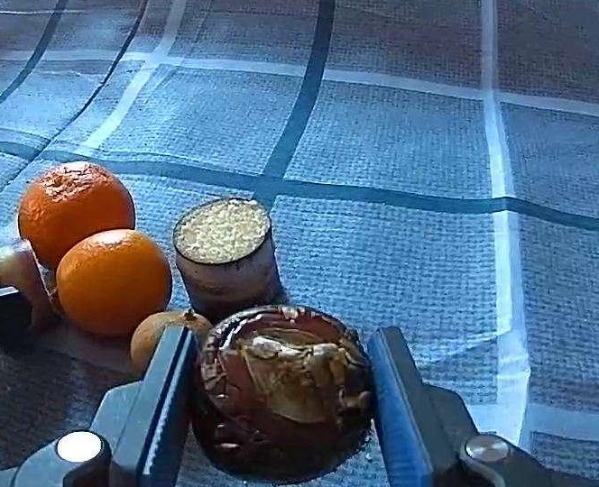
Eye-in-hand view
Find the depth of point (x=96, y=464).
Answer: 3.0 in.
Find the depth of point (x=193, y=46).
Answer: 13.4 in.
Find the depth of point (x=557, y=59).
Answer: 11.8 in.
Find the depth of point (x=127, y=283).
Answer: 6.9 in.
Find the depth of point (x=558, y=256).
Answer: 8.1 in.
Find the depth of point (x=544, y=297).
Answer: 7.4 in.
